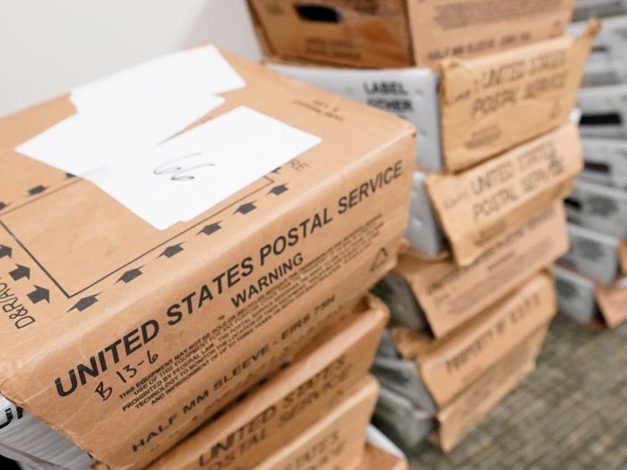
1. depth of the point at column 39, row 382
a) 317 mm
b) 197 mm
a) 317 mm
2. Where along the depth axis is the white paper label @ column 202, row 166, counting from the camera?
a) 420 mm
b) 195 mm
a) 420 mm
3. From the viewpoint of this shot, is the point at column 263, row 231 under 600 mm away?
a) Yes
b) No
a) Yes
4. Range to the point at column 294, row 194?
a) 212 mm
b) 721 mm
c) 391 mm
c) 391 mm
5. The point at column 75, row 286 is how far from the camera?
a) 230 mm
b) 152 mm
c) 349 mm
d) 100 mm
c) 349 mm
